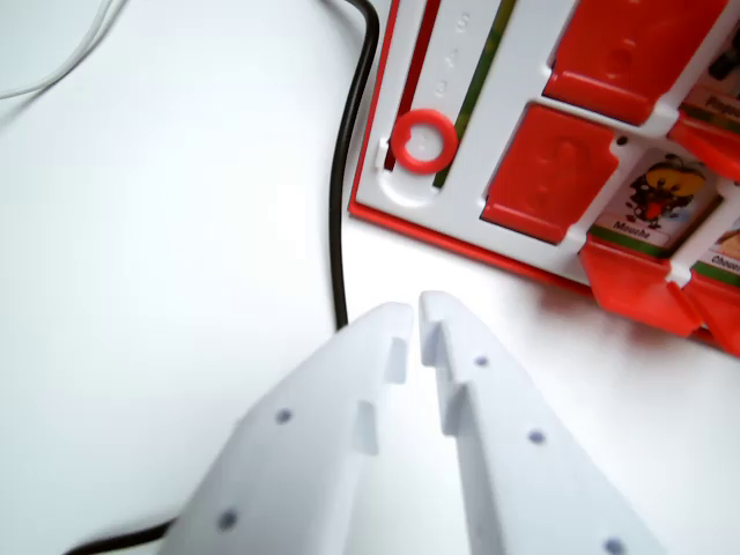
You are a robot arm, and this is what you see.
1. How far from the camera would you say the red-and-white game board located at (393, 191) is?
The camera is 13.1 cm from the red-and-white game board located at (393, 191).
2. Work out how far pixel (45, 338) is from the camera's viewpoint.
It's roughly 14.7 cm from the lens.
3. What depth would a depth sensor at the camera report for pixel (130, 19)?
16.1 cm or so.
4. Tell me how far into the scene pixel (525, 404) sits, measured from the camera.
The camera is 6.3 cm from pixel (525, 404).
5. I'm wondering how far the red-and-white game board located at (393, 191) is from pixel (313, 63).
Somewhere around 6.4 cm.
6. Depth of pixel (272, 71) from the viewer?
About 15.4 cm.
